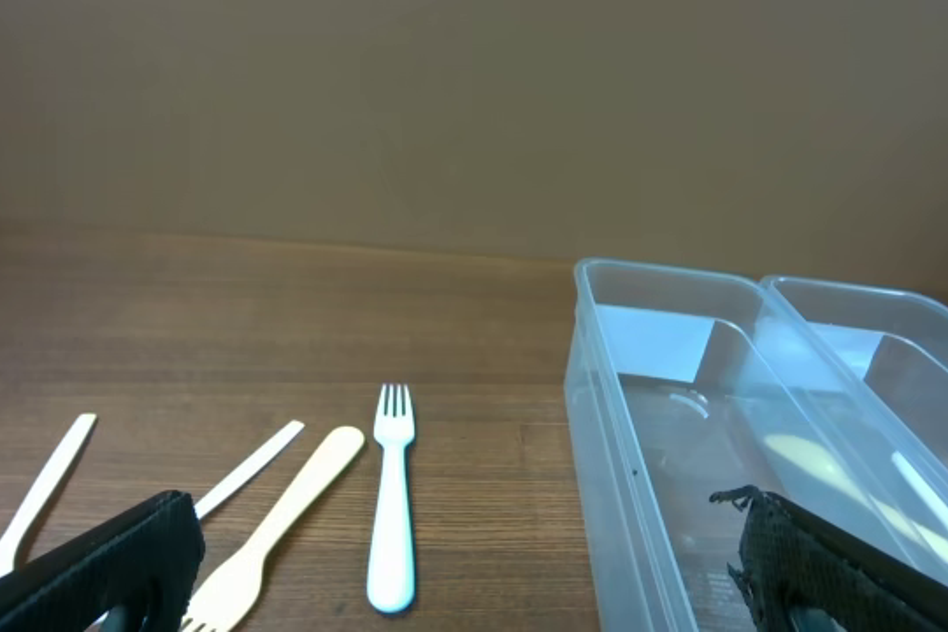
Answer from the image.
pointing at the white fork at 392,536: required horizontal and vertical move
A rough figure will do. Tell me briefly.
Needs 2 inches left and 6 inches down to point at the white fork at 392,536.

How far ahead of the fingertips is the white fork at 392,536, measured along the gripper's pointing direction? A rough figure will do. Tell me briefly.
About 6 inches along the axis.

